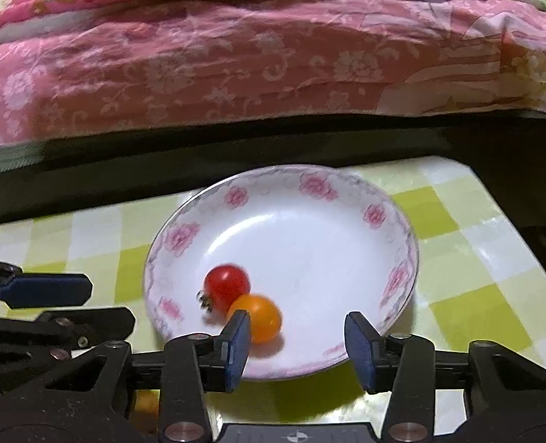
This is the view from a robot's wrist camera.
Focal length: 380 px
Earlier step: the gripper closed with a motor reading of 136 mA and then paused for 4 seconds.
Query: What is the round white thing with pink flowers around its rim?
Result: A plate or shallow bowl
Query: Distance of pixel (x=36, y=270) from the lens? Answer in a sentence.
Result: Along the camera's viewing axis, pixel (x=36, y=270) is 303 mm out.
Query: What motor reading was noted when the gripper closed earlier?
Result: The motor reading was 136 mA.
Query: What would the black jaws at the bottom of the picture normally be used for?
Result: They are used for gripping and picking up objects.
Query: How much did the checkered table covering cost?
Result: Can't tell from the photo
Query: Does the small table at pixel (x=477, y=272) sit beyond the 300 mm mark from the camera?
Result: no
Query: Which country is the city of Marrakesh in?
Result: Morocco
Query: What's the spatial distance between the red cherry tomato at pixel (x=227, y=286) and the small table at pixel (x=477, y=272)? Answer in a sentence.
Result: distance from the red cherry tomato at pixel (x=227, y=286) to the small table at pixel (x=477, y=272) is roughly 175 mm
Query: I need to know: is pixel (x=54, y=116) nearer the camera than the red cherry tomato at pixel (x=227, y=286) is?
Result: no
